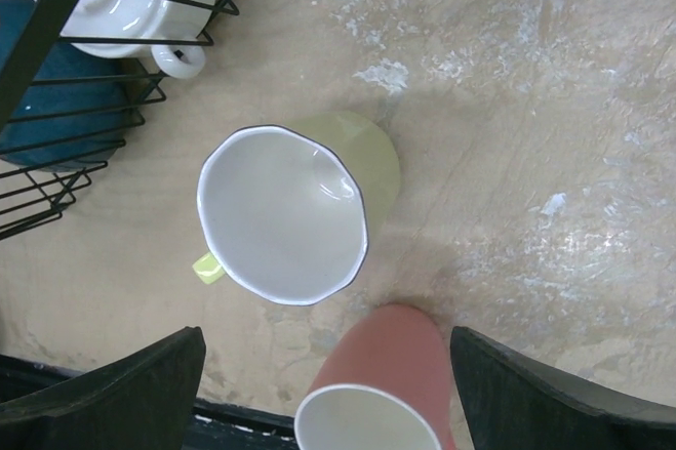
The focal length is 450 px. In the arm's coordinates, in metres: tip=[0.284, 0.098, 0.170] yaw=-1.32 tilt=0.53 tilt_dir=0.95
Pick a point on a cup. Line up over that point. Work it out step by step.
Cup: at (372, 415)
Where the gripper would land: (412, 202)
Error right in the image ≈ -0.005 m
Error up in the image ≈ -0.121 m
Image right, in the arm's axes = (cos(yaw), sin(yaw)) = (cos(-1.32), sin(-1.32)) = (0.248, -0.969)
Image up, in the arm's axes = (-sin(yaw), cos(yaw)) = (0.969, 0.248)
Move = error right × image right + error up × image up = -0.005 × (0.248, -0.969) + (-0.121) × (0.969, 0.248) = (-0.118, -0.025) m
Goal = tip + move = (0.284, 0.098) + (-0.118, -0.025) = (0.166, 0.073) m
Length of the move = √((-0.118)² + (-0.025)²) = 0.121 m
Lined up already (within 0.02 m)? 0.121 ≥ 0.02, so no
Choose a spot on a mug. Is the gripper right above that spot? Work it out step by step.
Mug: at (300, 181)
Where the gripper would land: (412, 202)
Error right in the image ≈ -0.071 m
Error up in the image ≈ 0.012 m
Image right, in the arm's axes = (cos(yaw), sin(yaw)) = (cos(-1.32), sin(-1.32)) = (0.248, -0.969)
Image up, in the arm's axes = (-sin(yaw), cos(yaw)) = (0.969, 0.248)
Move = error right × image right + error up × image up = -0.071 × (0.248, -0.969) + 0.012 × (0.969, 0.248) = (-0.006, 0.072) m
Goal = tip + move = (0.284, 0.098) + (-0.006, 0.072) = (0.278, 0.170) m
Length of the move = √((-0.006)² + 0.072²) = 0.072 m
Lined up (within 0.02 m)? 0.072 ≥ 0.02, so no
